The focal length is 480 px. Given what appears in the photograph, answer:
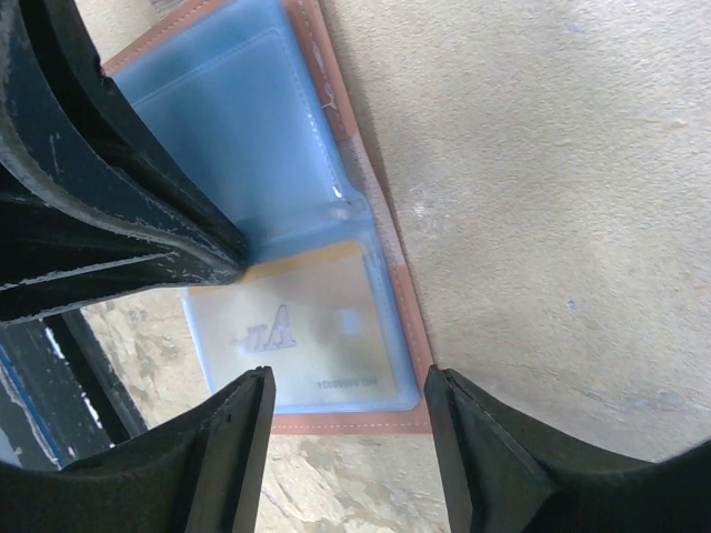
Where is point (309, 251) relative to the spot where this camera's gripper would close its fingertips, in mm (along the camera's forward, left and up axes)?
(22, 14, 43)

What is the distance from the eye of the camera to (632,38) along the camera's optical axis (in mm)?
113

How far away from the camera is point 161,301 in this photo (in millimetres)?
222

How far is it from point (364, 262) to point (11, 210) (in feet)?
0.318

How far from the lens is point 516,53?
0.125m

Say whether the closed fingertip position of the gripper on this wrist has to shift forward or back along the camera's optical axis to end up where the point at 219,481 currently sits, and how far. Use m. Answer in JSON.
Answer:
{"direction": "back", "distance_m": 0.054}

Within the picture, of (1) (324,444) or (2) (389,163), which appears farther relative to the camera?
(1) (324,444)

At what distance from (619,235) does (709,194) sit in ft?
0.070

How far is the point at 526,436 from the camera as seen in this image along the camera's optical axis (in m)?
0.086

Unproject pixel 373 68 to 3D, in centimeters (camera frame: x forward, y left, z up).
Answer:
(14.4, -0.5, 5.9)

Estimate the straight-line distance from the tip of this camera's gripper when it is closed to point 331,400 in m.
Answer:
0.036

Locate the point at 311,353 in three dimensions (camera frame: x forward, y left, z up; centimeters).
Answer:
(17.8, 1.6, -3.2)

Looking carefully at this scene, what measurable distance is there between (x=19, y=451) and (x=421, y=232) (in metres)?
0.335

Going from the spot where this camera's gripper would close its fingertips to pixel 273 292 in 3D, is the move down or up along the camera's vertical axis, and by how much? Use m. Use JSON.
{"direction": "up", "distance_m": 0.028}

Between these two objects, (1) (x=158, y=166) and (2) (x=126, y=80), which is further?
(2) (x=126, y=80)

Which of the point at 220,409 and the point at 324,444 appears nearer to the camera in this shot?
the point at 220,409

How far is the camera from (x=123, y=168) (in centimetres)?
12.5

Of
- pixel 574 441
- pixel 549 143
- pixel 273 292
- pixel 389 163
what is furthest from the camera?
pixel 273 292

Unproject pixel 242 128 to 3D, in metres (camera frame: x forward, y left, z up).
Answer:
(0.160, 0.037, 0.046)

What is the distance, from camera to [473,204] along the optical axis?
141mm

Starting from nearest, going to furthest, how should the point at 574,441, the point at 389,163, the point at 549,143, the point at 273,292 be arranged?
the point at 574,441 < the point at 549,143 < the point at 389,163 < the point at 273,292

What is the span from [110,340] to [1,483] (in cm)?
23.4

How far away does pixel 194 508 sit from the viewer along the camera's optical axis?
0.078 m

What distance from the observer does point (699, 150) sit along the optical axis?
4.44 inches

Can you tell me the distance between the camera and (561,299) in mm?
137

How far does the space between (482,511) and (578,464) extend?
3.1cm

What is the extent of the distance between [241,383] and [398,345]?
5.8 cm
